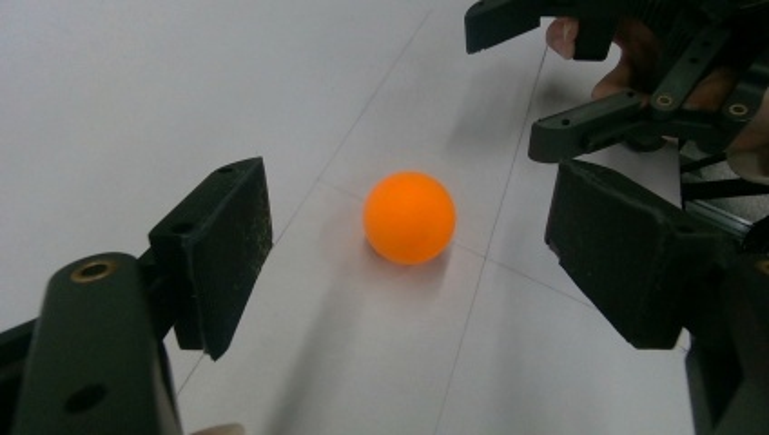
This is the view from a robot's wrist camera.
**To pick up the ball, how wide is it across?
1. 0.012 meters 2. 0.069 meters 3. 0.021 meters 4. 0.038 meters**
4.

